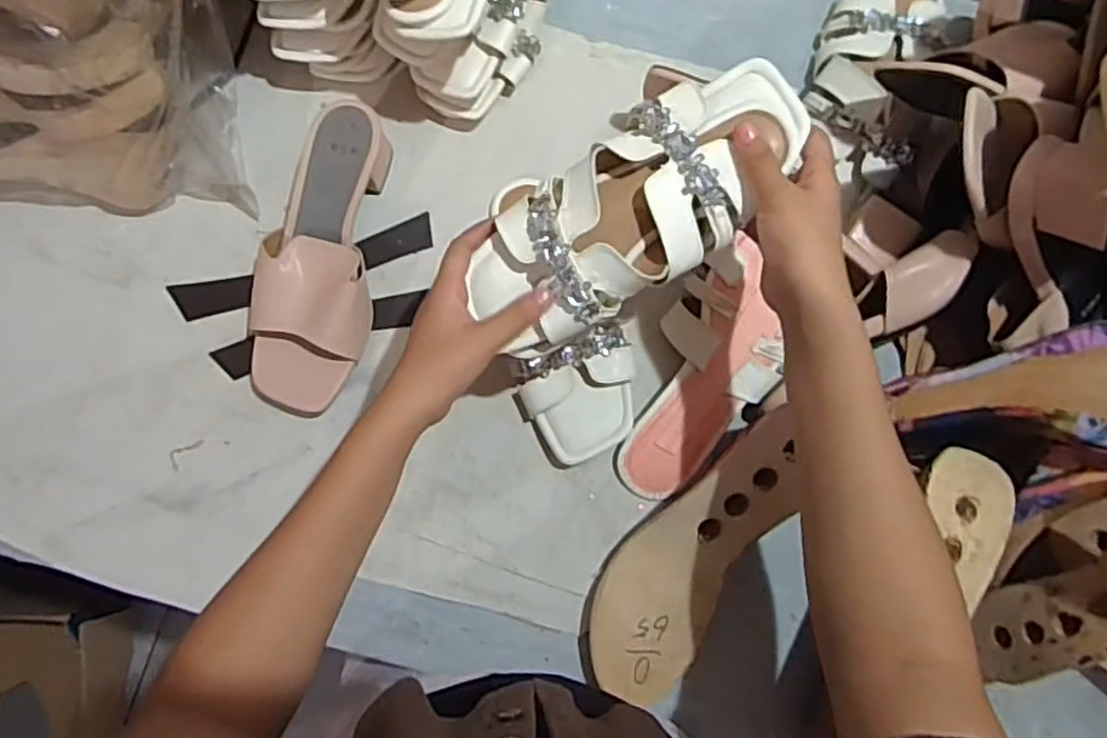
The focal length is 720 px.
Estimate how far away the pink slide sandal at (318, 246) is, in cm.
57.1
